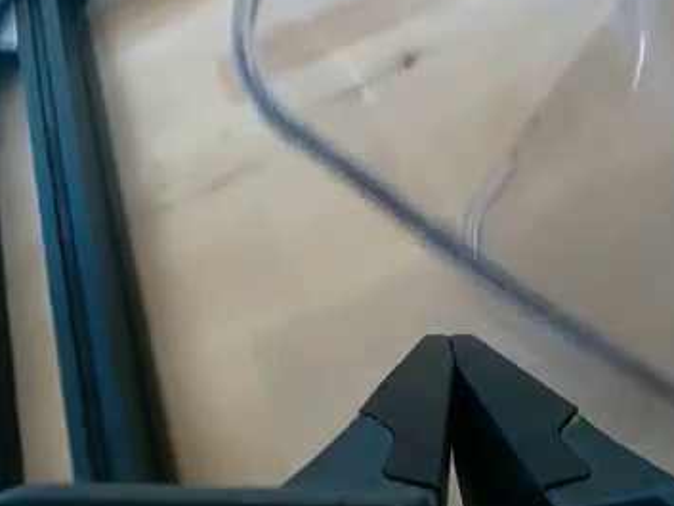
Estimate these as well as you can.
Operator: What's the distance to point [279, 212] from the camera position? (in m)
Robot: 0.209 metres
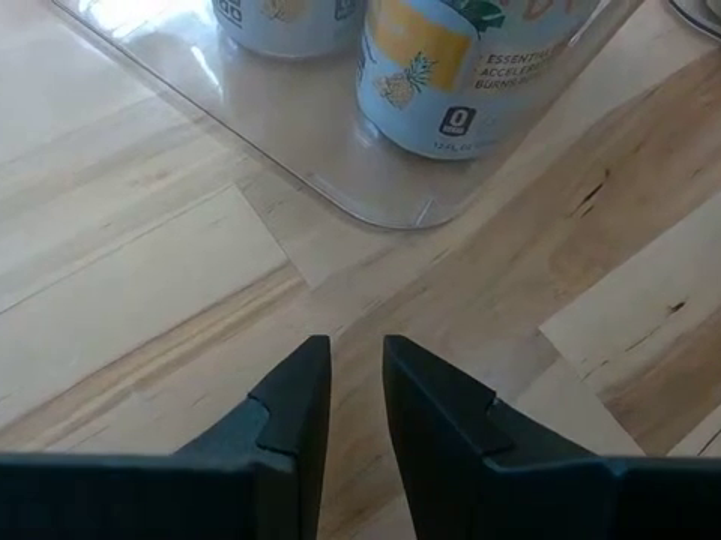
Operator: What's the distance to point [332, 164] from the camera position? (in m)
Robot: 0.155 metres
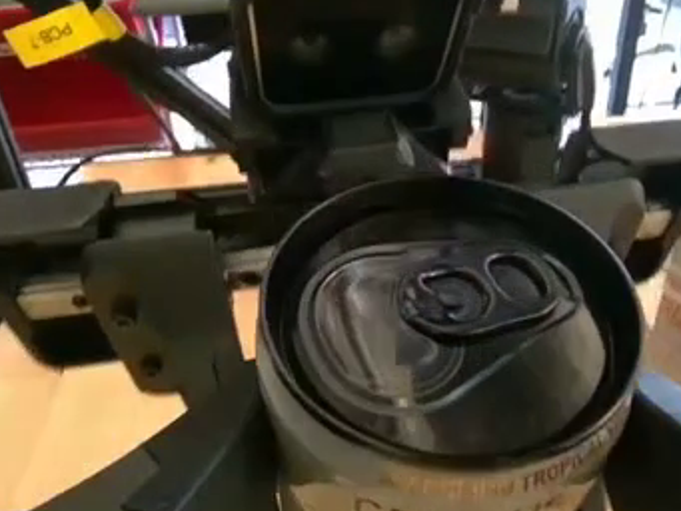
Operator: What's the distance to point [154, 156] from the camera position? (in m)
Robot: 0.590 metres
